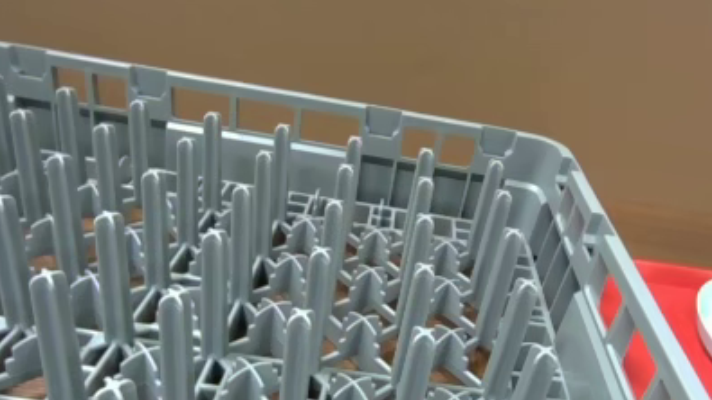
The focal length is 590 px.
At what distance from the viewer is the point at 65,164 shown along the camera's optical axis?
355 millimetres

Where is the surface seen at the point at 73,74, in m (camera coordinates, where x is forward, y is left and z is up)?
(0.559, 0.251, 0.111)

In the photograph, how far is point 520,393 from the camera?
25.1 cm

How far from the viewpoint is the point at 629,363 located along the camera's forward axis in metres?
0.376

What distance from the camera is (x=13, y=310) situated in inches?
13.17

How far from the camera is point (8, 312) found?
13.18 inches

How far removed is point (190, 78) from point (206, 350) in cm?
24.1

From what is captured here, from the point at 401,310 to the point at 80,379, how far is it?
18.1cm

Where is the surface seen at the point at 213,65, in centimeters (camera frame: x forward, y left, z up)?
(60.4, 13.8, 13.2)

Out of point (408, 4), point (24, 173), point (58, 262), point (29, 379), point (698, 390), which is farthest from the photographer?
point (408, 4)

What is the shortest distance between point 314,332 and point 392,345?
6.7cm

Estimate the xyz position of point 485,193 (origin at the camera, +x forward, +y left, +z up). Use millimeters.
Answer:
(442, -100, 5)

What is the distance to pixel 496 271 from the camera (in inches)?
13.54

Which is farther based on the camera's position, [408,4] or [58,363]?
[408,4]

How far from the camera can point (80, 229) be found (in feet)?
1.227

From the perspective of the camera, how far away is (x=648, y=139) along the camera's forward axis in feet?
1.943

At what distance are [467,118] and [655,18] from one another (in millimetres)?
201

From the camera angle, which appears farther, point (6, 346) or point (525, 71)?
point (525, 71)

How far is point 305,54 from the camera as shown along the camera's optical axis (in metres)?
0.589

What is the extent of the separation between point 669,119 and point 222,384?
1.685 ft

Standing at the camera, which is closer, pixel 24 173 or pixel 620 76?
pixel 24 173

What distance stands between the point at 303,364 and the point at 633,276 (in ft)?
0.569

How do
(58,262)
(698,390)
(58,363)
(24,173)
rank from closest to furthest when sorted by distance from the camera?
(698,390) → (58,363) → (58,262) → (24,173)
